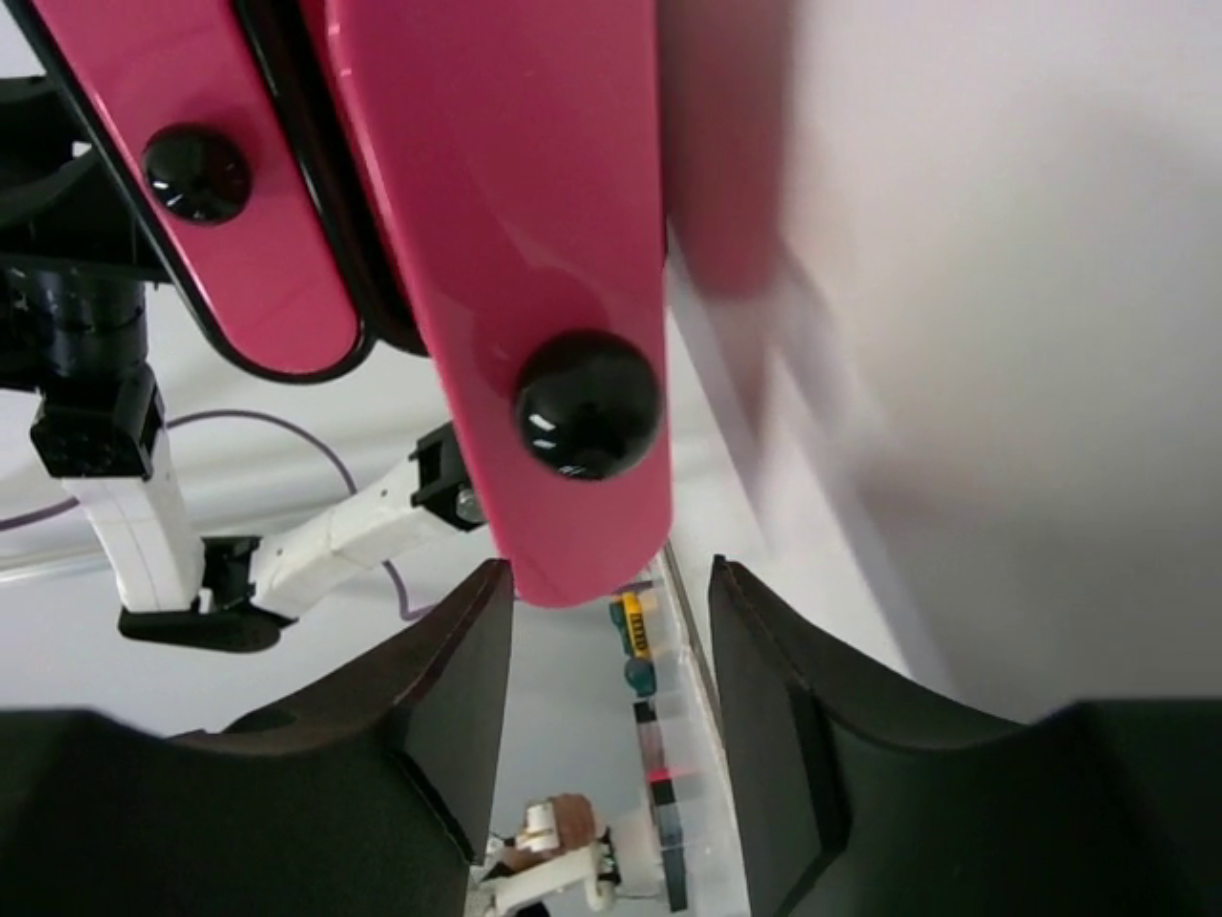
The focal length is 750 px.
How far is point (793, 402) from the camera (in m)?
0.181
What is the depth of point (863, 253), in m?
0.127
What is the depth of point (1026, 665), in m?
0.103
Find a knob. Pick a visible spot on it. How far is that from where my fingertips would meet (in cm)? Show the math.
Where the fingertips would meet: at (610, 577), depth ≈ 14.9 cm
Knob: at (587, 404), depth ≈ 14.2 cm
Forward = object depth − fingertip depth = 14.2 − 14.9 = -0.7 cm
Right of the fingertips ≈ -0.4 cm
Down from the fingertips ≈ -3.4 cm
Distance = √(forward² + right² + down²) = √((-0.7)² + (-0.4)² + (-3.4)²) = 3.5 cm
